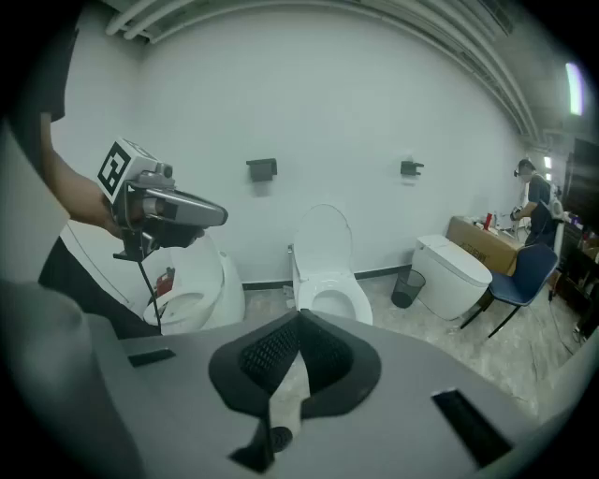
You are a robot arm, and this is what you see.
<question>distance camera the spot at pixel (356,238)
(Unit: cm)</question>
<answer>About 115.2 cm.</answer>
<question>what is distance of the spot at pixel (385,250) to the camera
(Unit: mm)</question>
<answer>About 1228 mm.</answer>
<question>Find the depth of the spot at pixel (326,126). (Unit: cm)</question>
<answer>About 78.7 cm.</answer>
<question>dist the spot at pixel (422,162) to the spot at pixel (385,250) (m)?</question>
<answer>About 0.857 m.</answer>
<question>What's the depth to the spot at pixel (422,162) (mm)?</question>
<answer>About 892 mm.</answer>
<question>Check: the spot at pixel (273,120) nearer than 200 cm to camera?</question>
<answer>Yes.</answer>
